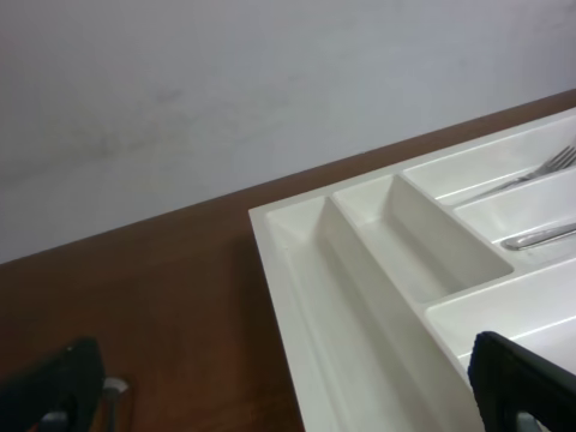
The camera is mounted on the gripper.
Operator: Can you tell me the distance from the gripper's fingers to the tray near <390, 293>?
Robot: 21.2 cm, roughly.
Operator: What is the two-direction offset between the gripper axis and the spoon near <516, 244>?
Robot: It's 21.5 cm to the right and 11.2 cm down.
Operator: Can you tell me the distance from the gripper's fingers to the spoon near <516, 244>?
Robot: 34.6 cm, roughly.
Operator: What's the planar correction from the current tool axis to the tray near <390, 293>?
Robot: The alignment correction needed for the tray near <390, 293> in the tool frame is 7.6 cm to the right and 10.7 cm down.
